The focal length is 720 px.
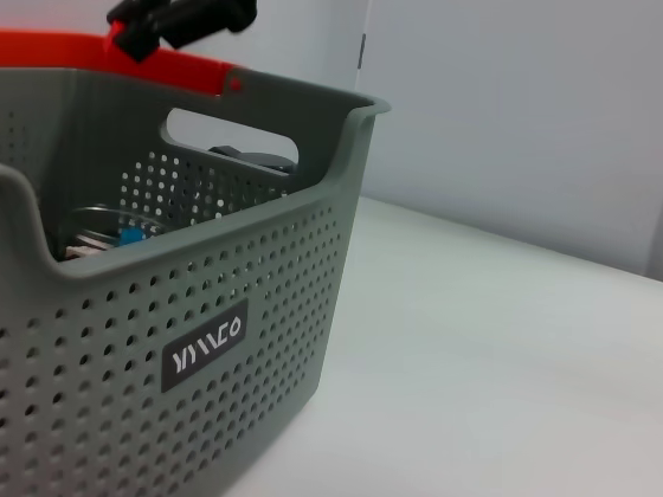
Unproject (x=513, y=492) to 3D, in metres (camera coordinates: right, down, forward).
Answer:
(0.101, 0.136, 0.408)

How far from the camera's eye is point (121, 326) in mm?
251

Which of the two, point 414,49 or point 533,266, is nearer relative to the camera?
point 533,266

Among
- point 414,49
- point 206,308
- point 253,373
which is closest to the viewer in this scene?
point 206,308

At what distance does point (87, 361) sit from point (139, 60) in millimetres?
306

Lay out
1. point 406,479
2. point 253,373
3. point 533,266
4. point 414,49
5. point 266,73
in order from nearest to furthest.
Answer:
point 253,373
point 406,479
point 266,73
point 533,266
point 414,49

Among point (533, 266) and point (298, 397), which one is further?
point (533, 266)

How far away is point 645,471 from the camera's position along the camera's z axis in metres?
0.448

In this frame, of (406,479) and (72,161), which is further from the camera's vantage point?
(72,161)

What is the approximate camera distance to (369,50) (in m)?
0.919

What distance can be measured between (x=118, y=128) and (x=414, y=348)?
0.898ft

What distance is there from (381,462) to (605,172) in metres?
0.565

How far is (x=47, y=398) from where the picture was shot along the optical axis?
23.2cm

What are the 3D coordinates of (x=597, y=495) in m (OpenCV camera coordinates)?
(0.151, 0.141, 0.418)

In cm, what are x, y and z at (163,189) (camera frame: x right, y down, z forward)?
(-12.1, -4.2, 51.9)

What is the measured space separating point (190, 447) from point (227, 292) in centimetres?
7.0

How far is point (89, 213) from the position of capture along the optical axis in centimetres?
48.0

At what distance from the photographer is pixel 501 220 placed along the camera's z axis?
0.910m

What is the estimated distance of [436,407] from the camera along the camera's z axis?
0.478 meters

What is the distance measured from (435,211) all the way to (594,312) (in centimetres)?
29.7

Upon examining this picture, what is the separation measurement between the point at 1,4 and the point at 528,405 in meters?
0.442

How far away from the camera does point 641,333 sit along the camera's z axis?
65.7 cm

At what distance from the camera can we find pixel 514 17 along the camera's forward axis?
0.844 metres
